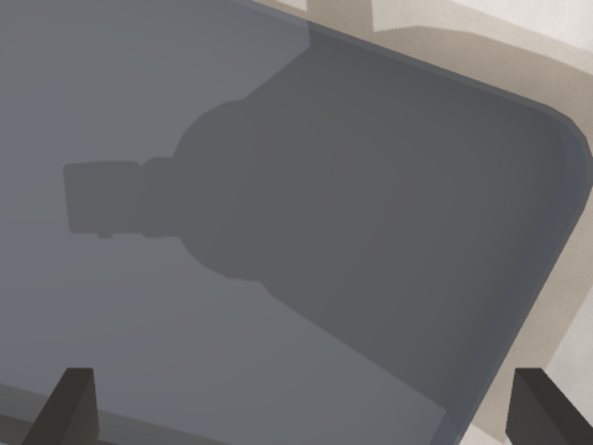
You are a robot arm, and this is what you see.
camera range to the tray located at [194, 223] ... 0.258 m
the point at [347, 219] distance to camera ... 0.263 m
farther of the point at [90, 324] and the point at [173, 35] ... the point at [90, 324]
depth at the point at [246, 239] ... 0.263 m
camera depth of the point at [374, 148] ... 0.254 m
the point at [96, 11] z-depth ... 0.228 m
